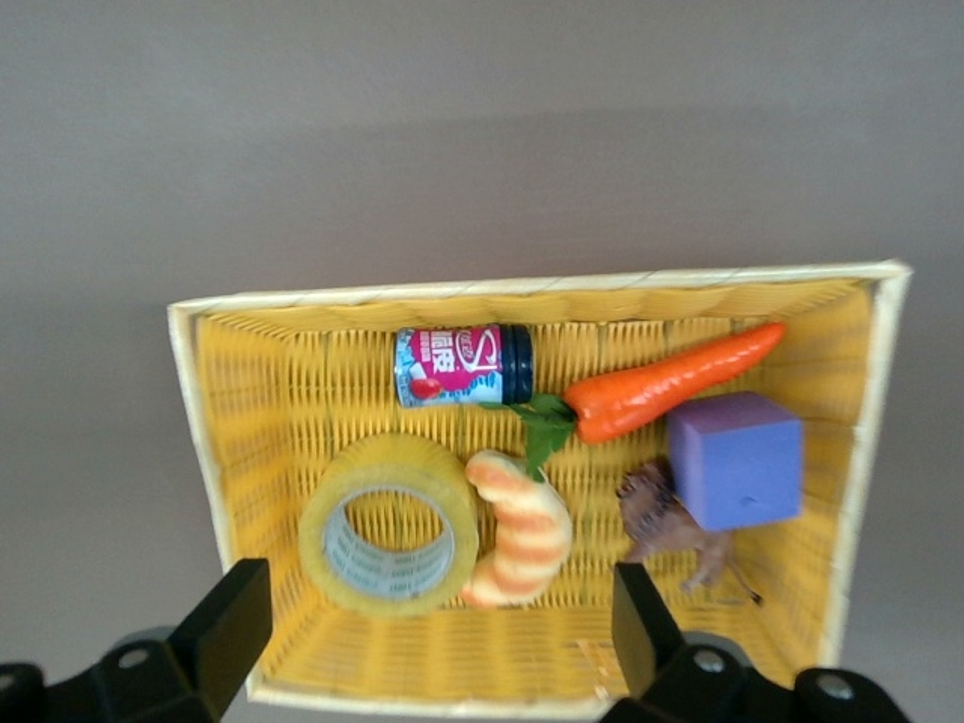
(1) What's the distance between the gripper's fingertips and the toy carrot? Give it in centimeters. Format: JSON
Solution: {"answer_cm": 22.6}
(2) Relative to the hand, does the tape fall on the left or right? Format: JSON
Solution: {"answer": "left"}
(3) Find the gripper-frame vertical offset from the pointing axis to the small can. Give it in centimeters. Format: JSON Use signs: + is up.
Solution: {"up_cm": 3.8}
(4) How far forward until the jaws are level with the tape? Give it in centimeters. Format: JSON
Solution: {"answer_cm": 24.4}
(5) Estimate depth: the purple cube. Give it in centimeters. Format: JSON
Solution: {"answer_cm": 33.6}
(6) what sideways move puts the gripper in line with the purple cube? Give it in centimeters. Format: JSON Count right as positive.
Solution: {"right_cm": 15.5}
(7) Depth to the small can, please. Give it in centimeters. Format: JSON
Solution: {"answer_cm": 32.9}
